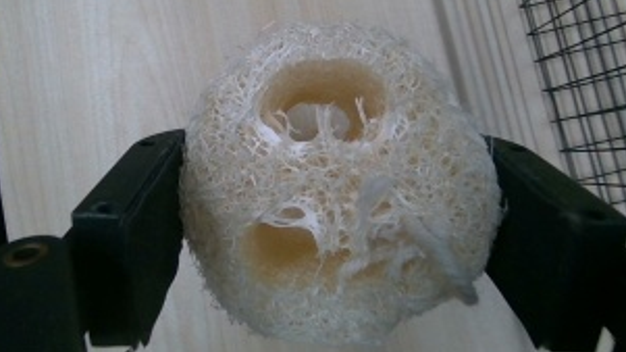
* **the pale loofah sponge breadth (centimeters):** 5.3
